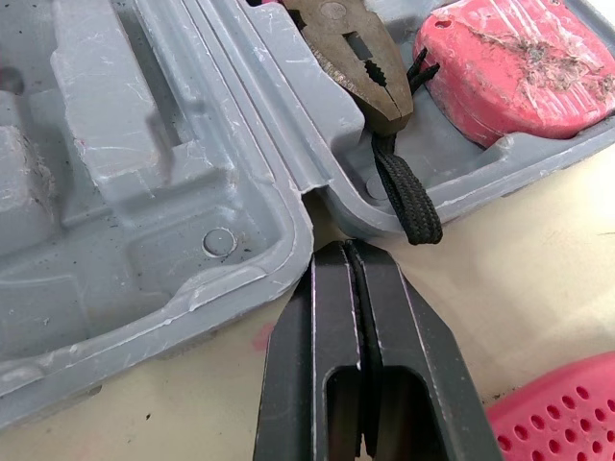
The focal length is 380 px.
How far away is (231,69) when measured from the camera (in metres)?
0.10

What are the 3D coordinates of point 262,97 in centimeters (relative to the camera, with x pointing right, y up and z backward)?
(-1.1, 3.4, -9.6)

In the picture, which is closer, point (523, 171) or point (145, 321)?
point (145, 321)

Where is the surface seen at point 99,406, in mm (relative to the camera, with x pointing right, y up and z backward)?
(-44, -37, -78)

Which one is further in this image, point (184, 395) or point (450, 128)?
point (450, 128)

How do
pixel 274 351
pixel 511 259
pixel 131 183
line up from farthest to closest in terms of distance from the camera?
pixel 511 259
pixel 131 183
pixel 274 351

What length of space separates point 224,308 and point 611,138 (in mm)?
115

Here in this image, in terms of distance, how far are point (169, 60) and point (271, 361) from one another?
82mm

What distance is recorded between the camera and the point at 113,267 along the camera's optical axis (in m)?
0.09

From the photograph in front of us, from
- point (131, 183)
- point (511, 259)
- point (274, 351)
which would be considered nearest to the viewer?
point (274, 351)

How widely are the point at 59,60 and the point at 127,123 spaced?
25mm

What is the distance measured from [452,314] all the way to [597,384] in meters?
0.04

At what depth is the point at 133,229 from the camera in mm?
90

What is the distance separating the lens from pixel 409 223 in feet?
0.26

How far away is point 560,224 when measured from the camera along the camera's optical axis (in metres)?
0.11

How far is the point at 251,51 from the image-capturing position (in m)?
0.10

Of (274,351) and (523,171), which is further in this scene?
(523,171)

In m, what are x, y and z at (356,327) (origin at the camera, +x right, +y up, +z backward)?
(0.009, -0.017, -0.065)

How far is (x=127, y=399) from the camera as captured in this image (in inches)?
3.15

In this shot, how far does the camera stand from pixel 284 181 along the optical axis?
0.09m

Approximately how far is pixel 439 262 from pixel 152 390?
0.08 m

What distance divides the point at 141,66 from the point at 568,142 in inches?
4.80

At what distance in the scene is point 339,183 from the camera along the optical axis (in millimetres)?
87
